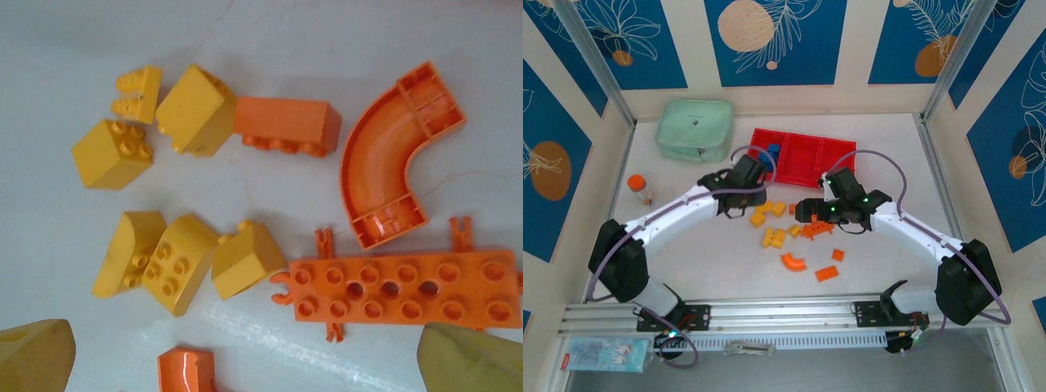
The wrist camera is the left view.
Query: Is the gripper going to be short of the flat orange plate at pixel (403, 288) even after moving 4 cm in the direction it points? Return JSON.
Result: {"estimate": true}
Query: Which is the closer one to the gripper tips, the large orange arch at pixel (394, 155) or the small orange arch at pixel (199, 391)? Return JSON.
Result: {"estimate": "large orange arch"}
Query: Which gripper-frame move puts the fingers right at the orange block at pixel (289, 124) (centimetres)? Return JSON. Use signs: + is right and up and forward.
Result: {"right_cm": 2.0, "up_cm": 3.5, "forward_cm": 9.9}
Query: How far do the fingertips need to slide left or right to match up with the flat orange plate at pixel (403, 288) (centimetres)? Return JSON. Count right as positive.
Result: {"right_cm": 7.1}
